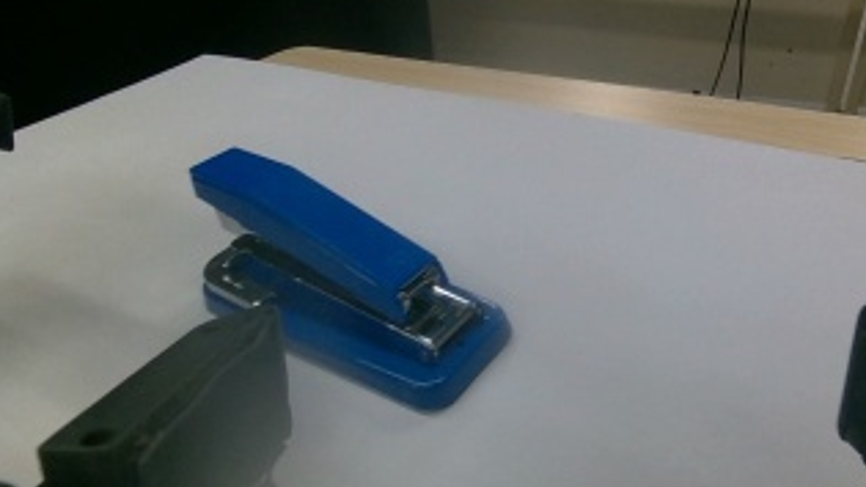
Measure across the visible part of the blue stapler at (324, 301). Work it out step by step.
True span ≈ 5.6 cm
Edge pixels: (300, 350), (369, 215)
Apparent span = √((369 − 300)² + (350 − 215)²) = 152 px
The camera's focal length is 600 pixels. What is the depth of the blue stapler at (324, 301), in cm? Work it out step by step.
Depth = focal length × true span / apparent span = 600 × 5.6 / 152 = 22.1 cm
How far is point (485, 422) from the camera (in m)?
0.19
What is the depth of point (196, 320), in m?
0.25
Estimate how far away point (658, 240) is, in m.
0.26
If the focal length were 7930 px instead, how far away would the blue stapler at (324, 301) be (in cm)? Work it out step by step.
Depth = focal length × true span / apparent span = 7930 × 5.6 / 152 = 292.2 cm
